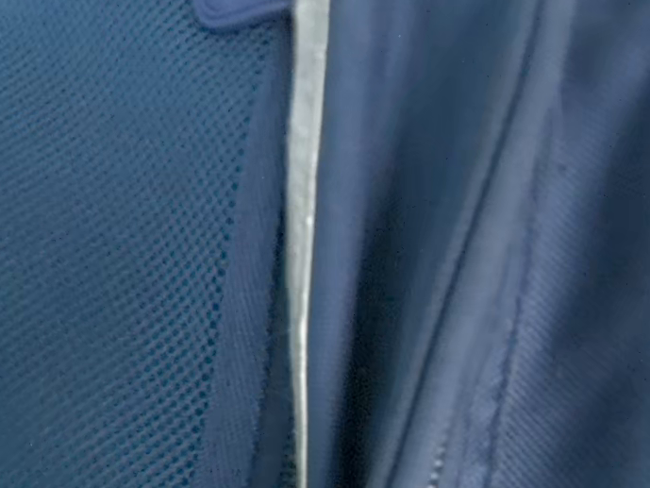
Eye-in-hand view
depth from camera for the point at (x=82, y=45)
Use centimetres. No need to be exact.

14 cm

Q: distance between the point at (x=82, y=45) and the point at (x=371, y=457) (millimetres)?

101 mm

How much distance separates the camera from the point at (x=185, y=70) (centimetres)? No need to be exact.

13 cm

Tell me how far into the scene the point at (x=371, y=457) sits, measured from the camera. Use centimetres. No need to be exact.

8 cm

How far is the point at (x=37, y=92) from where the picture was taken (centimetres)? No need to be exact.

14 cm

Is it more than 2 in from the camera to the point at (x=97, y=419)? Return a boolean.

True

